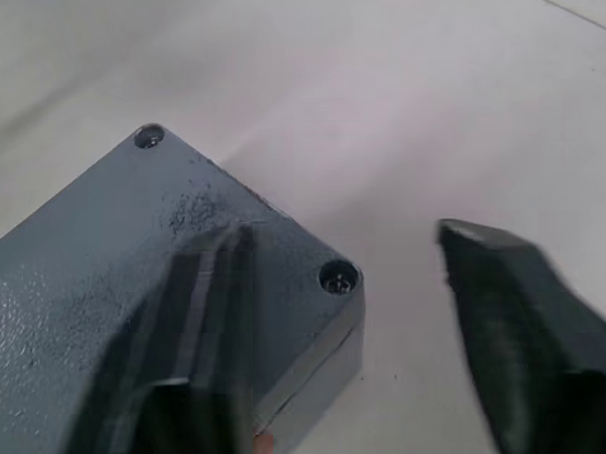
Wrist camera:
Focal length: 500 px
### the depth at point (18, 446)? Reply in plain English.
The camera sees point (18, 446) at a depth of 3.5 inches.

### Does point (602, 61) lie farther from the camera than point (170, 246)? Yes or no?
yes

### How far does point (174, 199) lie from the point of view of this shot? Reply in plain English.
In this image, the depth of point (174, 199) is roughly 4.8 inches.

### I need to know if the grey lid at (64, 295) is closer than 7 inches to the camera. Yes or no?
yes

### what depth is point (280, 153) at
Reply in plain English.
In camera coordinates, point (280, 153) has a depth of 7.4 inches.

